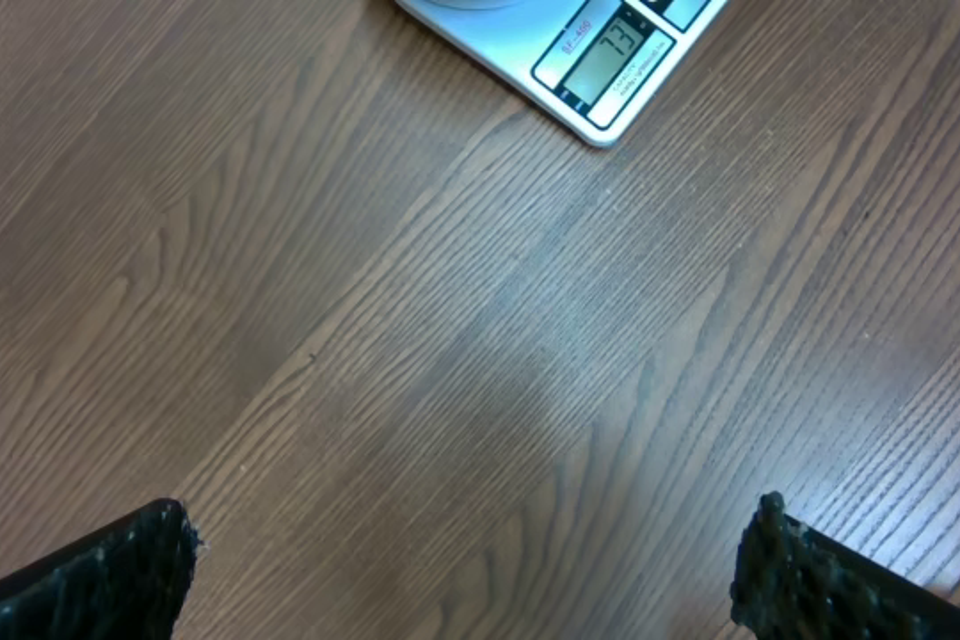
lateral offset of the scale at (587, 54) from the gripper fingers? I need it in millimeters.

Probably 66 mm right.

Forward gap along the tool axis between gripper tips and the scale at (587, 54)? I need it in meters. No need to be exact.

0.29 m more.

